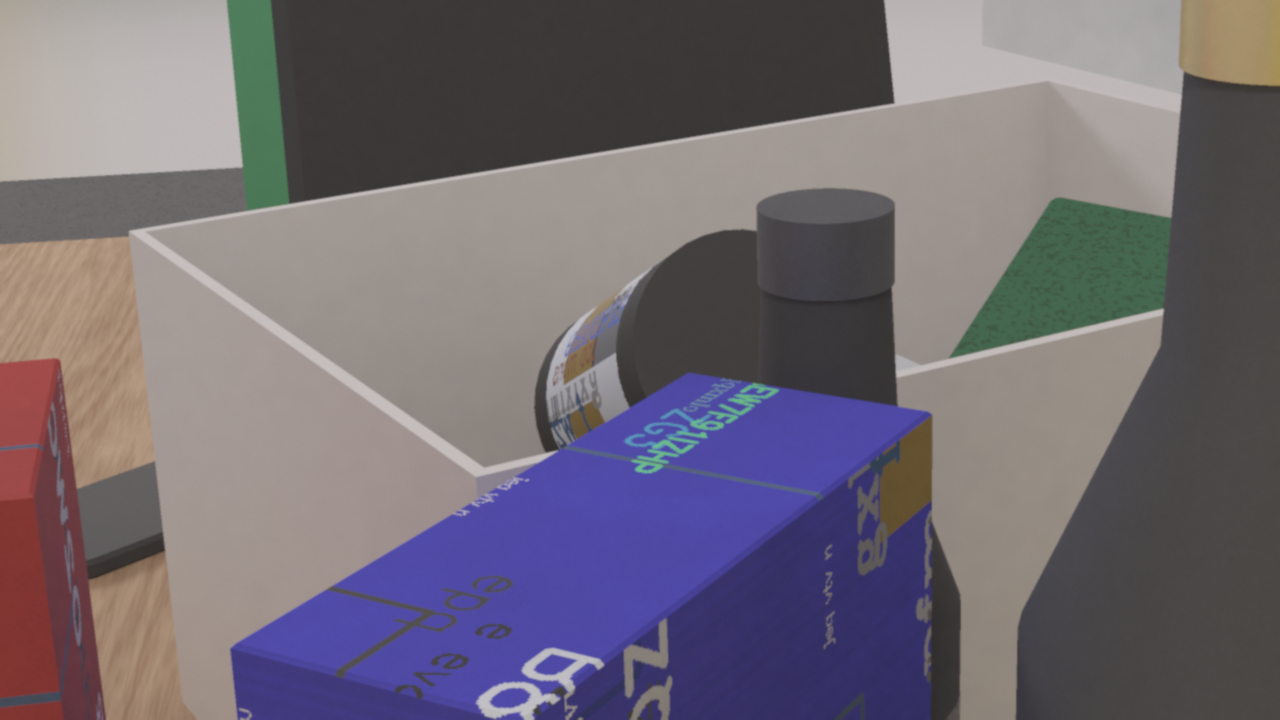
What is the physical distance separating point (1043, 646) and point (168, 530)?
1.443ft

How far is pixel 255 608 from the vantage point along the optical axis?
0.672 metres

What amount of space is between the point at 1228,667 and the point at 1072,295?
35.8cm

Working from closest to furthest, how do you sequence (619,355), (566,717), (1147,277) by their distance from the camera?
(566,717) → (619,355) → (1147,277)

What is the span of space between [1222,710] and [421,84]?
3.154 feet

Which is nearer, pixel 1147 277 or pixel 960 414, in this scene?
pixel 960 414

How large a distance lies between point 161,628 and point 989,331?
342 millimetres

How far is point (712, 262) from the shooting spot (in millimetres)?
610

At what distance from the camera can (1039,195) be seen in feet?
2.950

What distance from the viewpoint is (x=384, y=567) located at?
1.235 feet

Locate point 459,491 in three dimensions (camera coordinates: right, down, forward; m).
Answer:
(-0.042, 0.030, 0.511)

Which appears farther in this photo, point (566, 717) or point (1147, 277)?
point (1147, 277)

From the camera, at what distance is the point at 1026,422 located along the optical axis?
22.85 inches

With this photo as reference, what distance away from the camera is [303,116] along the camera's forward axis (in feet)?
4.081

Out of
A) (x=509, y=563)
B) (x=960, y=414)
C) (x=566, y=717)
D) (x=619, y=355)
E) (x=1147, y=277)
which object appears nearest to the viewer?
(x=566, y=717)

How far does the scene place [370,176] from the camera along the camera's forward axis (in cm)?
124.8

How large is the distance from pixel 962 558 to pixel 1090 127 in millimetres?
333

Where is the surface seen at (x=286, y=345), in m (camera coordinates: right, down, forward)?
(-0.096, -0.004, 0.600)

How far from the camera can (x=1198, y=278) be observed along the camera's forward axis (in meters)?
0.345

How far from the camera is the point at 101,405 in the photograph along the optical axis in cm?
106.9

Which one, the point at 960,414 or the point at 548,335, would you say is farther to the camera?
the point at 548,335

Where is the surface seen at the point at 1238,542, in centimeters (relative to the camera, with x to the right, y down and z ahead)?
(9.3, 2.8, 34.3)

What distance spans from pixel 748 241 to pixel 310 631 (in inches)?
11.19
